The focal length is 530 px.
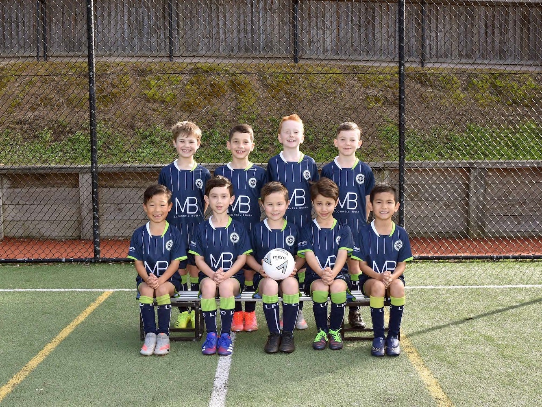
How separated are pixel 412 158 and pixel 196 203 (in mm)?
6578

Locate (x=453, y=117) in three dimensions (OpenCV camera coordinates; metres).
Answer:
(3.93, -1.84, 11.39)

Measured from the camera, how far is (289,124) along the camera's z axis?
4.25m

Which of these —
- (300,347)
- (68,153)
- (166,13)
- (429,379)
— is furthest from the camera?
(166,13)

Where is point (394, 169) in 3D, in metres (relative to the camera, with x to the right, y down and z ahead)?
(2.00, -0.55, 8.57)

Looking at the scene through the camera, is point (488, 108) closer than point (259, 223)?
No

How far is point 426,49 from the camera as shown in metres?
12.4

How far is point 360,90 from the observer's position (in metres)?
11.7

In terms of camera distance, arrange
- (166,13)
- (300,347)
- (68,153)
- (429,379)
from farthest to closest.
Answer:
(166,13)
(68,153)
(300,347)
(429,379)

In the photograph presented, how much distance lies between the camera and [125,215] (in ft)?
27.9

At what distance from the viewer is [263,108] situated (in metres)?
11.1

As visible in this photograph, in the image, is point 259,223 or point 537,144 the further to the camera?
point 537,144

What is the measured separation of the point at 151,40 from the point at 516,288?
30.7ft

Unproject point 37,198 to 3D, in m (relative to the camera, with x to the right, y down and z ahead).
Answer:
(-3.85, -0.09, 8.68)

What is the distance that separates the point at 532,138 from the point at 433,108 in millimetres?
2087

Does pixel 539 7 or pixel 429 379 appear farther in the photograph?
pixel 539 7

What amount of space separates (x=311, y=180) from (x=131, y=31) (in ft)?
29.3

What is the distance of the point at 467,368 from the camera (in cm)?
338

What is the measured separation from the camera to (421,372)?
3335 millimetres

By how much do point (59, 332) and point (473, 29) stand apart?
1200 centimetres

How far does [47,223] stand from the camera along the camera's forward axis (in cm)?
868

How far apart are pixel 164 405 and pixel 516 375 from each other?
6.98ft

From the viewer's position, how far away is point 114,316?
457cm
